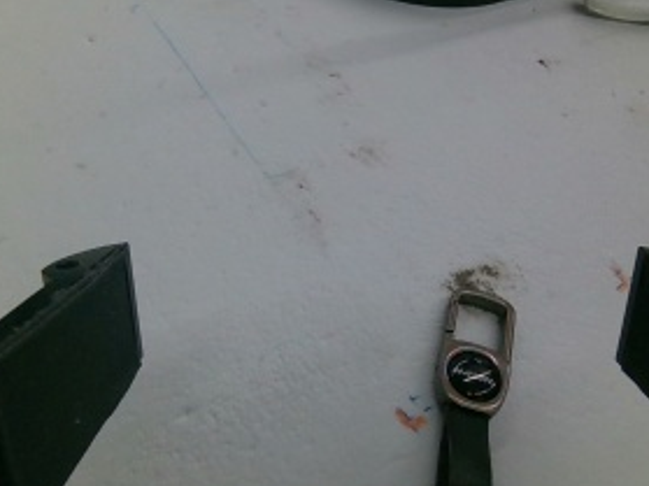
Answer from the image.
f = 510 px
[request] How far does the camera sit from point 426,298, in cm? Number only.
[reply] 17.4
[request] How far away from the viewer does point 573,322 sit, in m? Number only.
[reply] 0.174
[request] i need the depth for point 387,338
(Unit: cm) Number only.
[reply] 16.4
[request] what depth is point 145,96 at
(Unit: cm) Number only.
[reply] 22.6
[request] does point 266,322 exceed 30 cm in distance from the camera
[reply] no
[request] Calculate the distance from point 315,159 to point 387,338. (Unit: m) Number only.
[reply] 0.085
